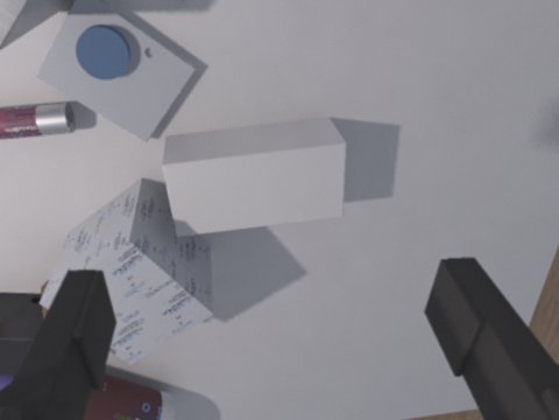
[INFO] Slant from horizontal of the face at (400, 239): 0 degrees
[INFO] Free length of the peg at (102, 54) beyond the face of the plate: 0.8 centimetres
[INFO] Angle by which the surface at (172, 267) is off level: 90 degrees
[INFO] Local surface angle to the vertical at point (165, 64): 90 degrees
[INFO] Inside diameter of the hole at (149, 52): 0.6 centimetres
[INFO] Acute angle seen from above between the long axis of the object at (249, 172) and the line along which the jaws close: 4 degrees
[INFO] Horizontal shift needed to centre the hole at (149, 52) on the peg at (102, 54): 2.9 centimetres
